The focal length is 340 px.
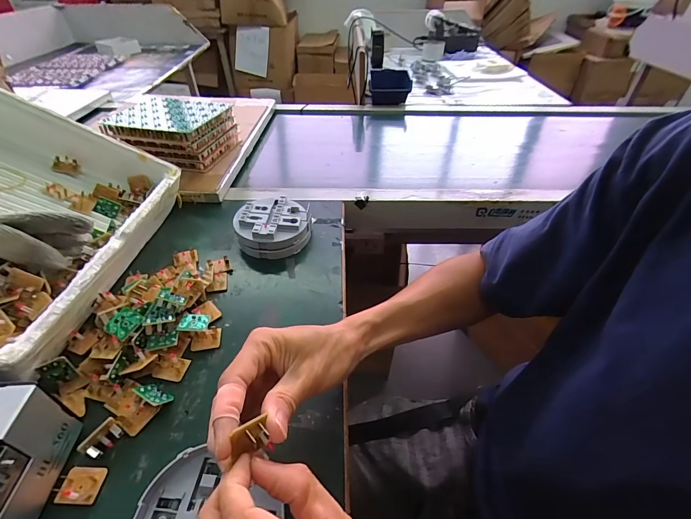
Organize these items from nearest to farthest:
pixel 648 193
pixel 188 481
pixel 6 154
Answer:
pixel 648 193, pixel 188 481, pixel 6 154

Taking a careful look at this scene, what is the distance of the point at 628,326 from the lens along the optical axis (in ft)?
0.766

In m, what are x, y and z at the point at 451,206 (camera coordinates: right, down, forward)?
(0.182, -0.092, 0.581)

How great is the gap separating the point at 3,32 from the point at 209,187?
5.111 feet

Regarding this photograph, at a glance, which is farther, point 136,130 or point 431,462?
point 136,130

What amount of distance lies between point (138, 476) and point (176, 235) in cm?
32.2

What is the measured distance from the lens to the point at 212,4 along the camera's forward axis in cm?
185.3

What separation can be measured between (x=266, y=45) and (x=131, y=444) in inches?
88.48

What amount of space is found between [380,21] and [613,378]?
4.753ft

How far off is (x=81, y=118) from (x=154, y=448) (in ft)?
3.103

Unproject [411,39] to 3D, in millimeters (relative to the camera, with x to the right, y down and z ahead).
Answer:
(271, -905, 1395)

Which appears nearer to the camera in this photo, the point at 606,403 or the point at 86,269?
the point at 606,403

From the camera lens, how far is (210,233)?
1.670 ft

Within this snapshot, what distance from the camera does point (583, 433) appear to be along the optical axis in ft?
0.807

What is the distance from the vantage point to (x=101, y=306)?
15.01 inches

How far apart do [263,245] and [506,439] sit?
13.98 inches

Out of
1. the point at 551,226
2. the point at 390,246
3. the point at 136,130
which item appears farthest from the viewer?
the point at 390,246

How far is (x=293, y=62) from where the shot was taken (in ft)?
7.257

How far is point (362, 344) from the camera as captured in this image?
296mm

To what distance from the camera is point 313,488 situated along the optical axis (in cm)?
19.2

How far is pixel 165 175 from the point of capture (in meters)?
0.496

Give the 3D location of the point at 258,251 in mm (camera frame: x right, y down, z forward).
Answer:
(-118, -11, 459)
